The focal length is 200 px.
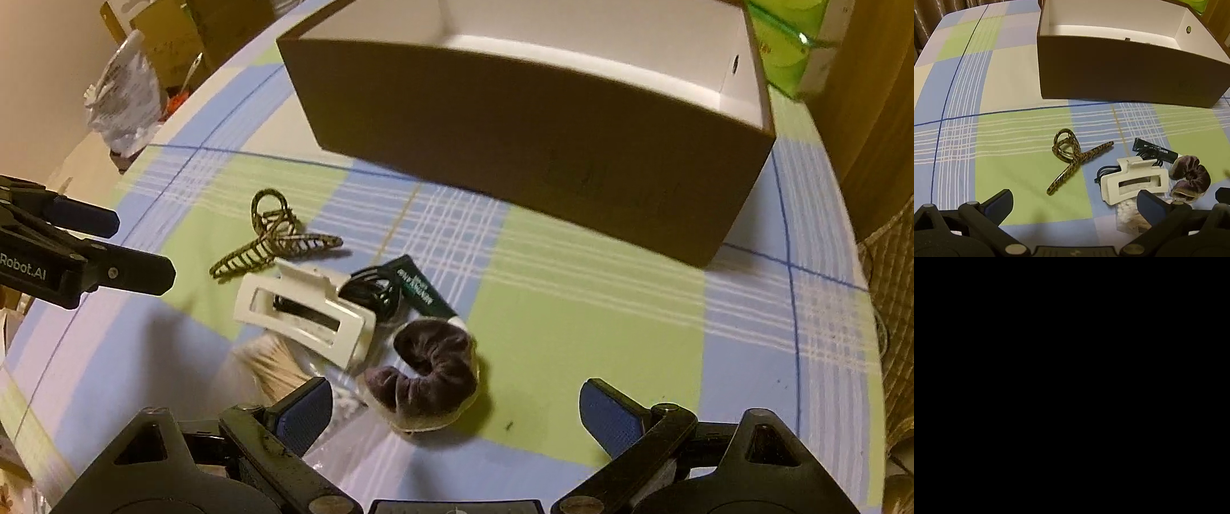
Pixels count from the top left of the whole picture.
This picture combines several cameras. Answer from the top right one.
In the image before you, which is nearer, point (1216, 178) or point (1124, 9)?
point (1216, 178)

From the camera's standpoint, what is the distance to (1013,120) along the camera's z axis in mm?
299

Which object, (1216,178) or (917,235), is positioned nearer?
(917,235)

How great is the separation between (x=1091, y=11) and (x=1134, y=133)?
310 mm

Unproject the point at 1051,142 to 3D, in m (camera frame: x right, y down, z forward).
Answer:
(-0.030, 0.019, 0.284)

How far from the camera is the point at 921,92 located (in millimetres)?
322

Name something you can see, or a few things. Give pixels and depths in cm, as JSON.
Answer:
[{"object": "box", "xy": [1133, 79], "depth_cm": 28.6}, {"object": "table", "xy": [944, 106], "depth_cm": 30.6}]

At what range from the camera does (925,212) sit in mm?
72

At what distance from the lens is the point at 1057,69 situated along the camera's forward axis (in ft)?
0.888

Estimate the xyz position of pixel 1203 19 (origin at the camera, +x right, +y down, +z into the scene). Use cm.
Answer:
(57.9, -50.5, 66.1)

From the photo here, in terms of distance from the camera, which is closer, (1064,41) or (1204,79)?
(1064,41)

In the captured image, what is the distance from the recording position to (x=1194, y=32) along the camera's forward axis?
0.373 meters

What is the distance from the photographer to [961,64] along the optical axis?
36.3cm

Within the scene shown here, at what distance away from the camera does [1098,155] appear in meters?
0.276

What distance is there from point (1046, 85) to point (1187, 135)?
245mm

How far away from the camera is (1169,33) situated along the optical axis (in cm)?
45.6

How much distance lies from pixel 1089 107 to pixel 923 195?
29.1cm

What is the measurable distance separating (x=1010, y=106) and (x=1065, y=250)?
0.283 m
